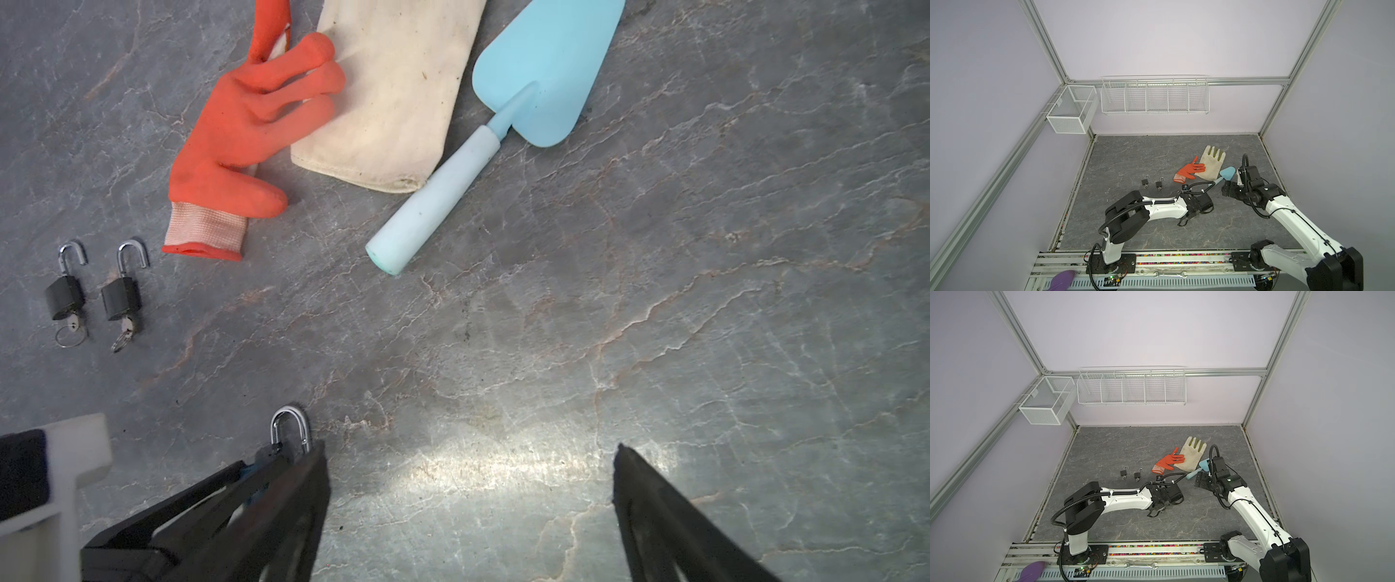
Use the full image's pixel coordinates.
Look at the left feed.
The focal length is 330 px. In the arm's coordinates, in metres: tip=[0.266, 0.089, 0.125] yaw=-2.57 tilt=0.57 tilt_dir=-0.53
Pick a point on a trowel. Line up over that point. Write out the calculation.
Trowel: at (544, 76)
Where the gripper would land: (517, 373)
Offset right in the picture ≈ 0.020 m
Offset up in the picture ≈ 0.163 m
Picture right, in the arm's axes = (cos(yaw), sin(yaw)) = (cos(-2.57), sin(-2.57)) = (-0.841, -0.541)
Picture up, in the arm's axes = (-sin(yaw), cos(yaw)) = (0.541, -0.841)
Move = offset right * picture right + offset up * picture up = 0.020 * (-0.841, -0.541) + 0.163 * (0.541, -0.841) = (0.071, -0.148) m
Goal = tip + move = (0.266, 0.089) + (0.071, -0.148) = (0.337, -0.059) m
Distance to move = sqrt(0.071^2 + (-0.148)^2) = 0.164 m
Lined up already (within 0.02 m)? 0.164 >= 0.02, so no
